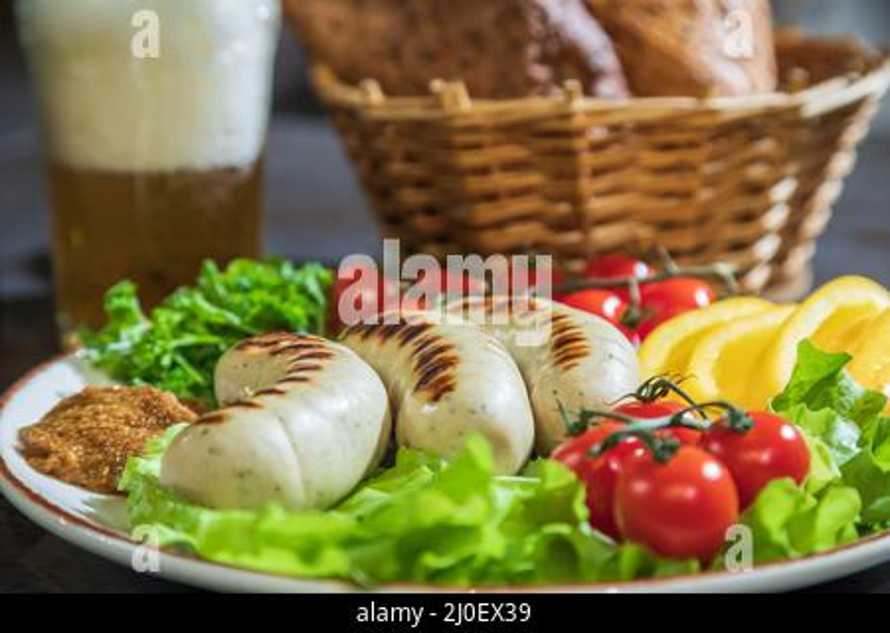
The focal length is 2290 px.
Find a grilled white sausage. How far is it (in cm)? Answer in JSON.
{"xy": [283, 428], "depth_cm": 58.7}
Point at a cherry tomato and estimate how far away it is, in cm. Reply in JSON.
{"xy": [677, 505], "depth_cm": 55.4}
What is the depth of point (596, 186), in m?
0.85
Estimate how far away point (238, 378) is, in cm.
66.2
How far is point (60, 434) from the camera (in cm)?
66.1
